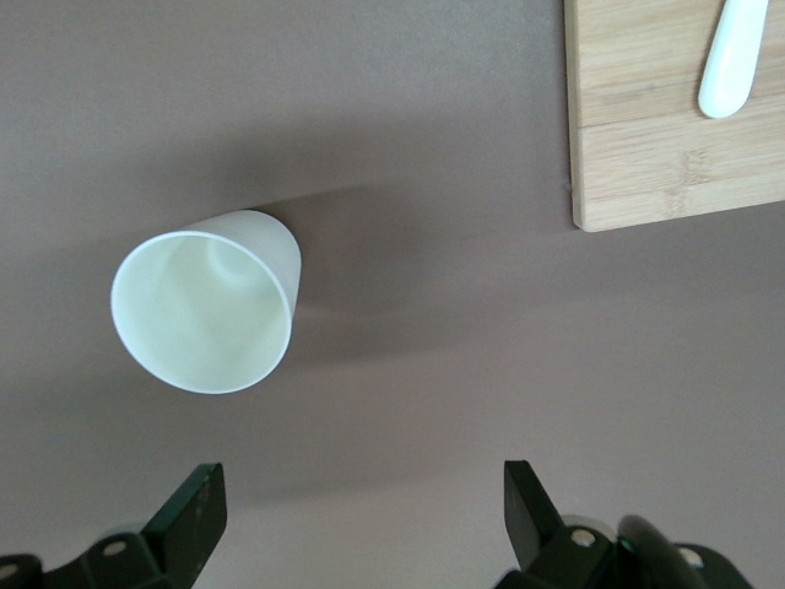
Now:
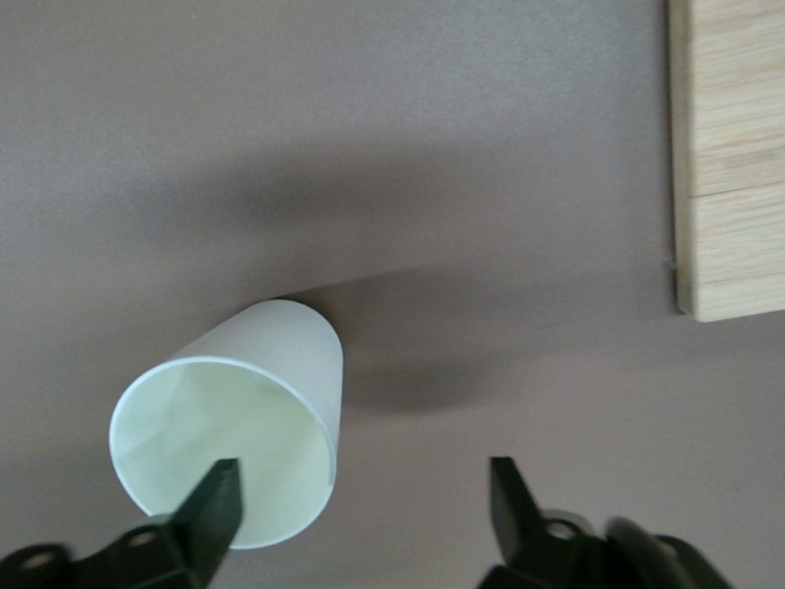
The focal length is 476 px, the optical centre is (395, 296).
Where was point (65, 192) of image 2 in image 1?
[59, 110]
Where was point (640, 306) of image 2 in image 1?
[544, 221]
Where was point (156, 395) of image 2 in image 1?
[147, 272]
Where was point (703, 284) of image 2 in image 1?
[588, 200]
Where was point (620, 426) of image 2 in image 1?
[529, 323]
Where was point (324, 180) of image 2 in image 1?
[285, 108]
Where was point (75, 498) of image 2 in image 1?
[69, 389]
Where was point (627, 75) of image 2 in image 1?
[531, 26]
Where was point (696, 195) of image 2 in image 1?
[581, 126]
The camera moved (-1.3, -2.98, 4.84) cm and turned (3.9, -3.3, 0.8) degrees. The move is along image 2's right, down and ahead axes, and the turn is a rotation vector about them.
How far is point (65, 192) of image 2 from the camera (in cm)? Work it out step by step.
Match in image 1: (59, 110)
Lens distortion: small
With the camera's turn undone = (59, 110) rotated by (-3.9, 3.3, -0.8) degrees = (103, 157)
Parallax in x = 103 − 65 = 38 px
Pixels from centre = 103 − 395 = -292 px
Depth = (focal length × move right − pixels from centre × move ahead) ÷ parallax = (476 × (-1.3) − (-292) × 4.84) ÷ 38 = (-618.8 − (-1413.28)) ÷ 38 = 794.48 ÷ 38 = 20.9 cm
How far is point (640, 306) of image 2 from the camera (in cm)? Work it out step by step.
Match in image 1: (544, 221)
Lens distortion: small
With the camera's turn undone = (544, 221) rotated by (-3.9, 3.3, -0.8) degrees = (572, 250)
Parallax in x = 572 − 640 = -68 px
Pixels from centre = 572 − 395 = 177 px
Depth = (focal length × move right − pixels from centre × move ahead) ÷ parallax = (476 × (-1.3) − 177 × 4.84) ÷ (-68) = (-618.8 − 856.68) ÷ (-68) = -1475.48 ÷ (-68) = 21.7 cm
